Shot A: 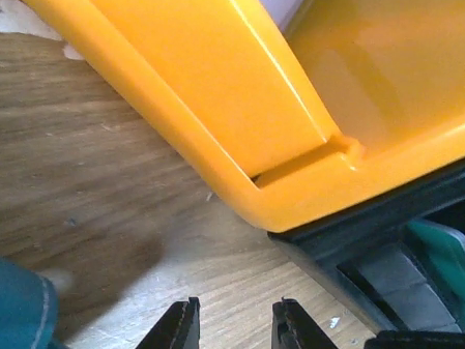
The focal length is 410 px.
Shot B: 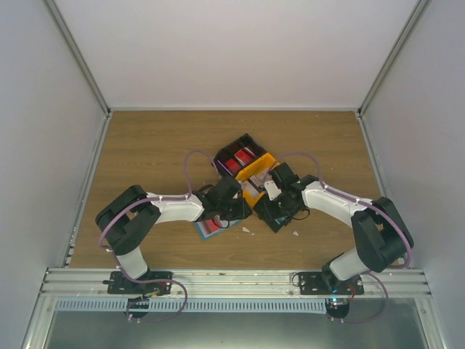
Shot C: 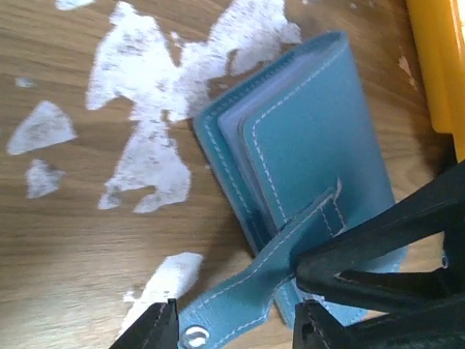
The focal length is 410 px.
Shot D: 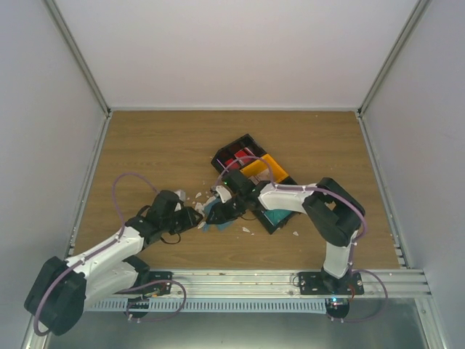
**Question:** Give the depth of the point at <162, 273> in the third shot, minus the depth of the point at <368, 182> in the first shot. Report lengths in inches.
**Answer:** 2.2 inches

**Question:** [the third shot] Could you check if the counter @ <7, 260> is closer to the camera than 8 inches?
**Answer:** yep

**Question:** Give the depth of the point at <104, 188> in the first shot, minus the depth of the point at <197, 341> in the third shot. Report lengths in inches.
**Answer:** -1.4 inches

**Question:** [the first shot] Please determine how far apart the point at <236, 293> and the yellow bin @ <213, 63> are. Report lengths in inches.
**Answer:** approximately 3.3 inches

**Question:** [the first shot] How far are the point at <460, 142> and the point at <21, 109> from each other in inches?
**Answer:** approximately 3.4 inches

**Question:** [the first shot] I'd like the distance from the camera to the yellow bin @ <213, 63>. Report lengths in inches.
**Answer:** approximately 2.7 inches

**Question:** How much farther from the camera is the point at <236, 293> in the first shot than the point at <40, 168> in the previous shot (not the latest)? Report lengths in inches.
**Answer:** 0.8 inches

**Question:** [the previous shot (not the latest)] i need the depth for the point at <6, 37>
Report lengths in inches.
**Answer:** approximately 4.0 inches

